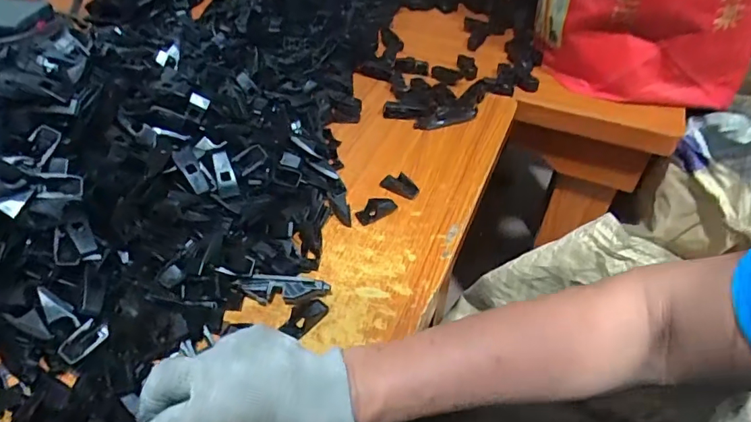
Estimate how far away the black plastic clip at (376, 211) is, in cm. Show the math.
Edges: (356, 219), (393, 200)
Real span ≈ 4.1 cm
Apparent span = √((393 - 356)² + (219 - 200)²) = 42 px
Focal length ≈ 500 px
Depth = focal length × real span / apparent span = 500 × 4.1 / 42 = 48.8 cm
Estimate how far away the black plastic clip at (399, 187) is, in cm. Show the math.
Edges: (384, 177), (419, 192)
Real span ≈ 4.0 cm
Apparent span = √((419 - 384)² + (192 - 177)²) = 38 px
Depth = focal length × real span / apparent span = 500 × 4.0 / 38 = 52.6 cm
